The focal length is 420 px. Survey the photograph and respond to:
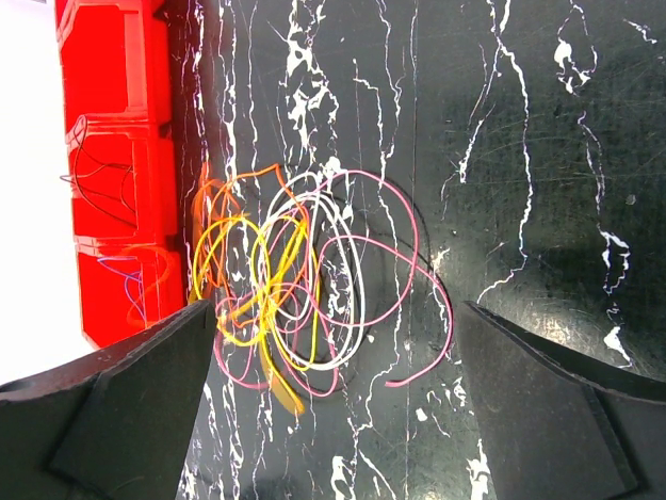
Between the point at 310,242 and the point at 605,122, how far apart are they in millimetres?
172

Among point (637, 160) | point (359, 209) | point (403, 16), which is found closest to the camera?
point (637, 160)

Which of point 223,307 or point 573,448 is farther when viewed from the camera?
point 223,307

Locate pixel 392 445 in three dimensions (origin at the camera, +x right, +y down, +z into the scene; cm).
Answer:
(3.3, 10.9, 23.0)

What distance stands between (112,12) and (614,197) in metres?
0.472

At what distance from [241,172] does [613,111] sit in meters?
0.263

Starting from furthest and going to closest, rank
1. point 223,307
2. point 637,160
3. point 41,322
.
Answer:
point 41,322 → point 223,307 → point 637,160

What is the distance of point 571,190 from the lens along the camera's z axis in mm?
150

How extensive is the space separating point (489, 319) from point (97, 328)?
54.0cm

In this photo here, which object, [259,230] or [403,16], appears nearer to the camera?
[403,16]

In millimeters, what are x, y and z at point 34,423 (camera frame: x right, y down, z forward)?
(-45, 26, 63)

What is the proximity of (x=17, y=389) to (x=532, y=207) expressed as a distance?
6.54 inches

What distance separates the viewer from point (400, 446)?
0.226 m

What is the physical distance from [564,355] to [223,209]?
12.64 inches

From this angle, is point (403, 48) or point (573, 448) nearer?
point (573, 448)

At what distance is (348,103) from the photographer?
237 millimetres

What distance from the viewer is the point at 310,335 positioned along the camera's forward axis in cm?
28.2

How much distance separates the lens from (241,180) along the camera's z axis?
341mm

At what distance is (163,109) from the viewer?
43.4 cm

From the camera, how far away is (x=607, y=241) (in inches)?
5.61

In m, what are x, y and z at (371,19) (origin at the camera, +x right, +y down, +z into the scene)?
(0.020, -0.121, 0.220)

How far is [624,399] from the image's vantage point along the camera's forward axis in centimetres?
6.0

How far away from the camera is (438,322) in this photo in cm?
20.1
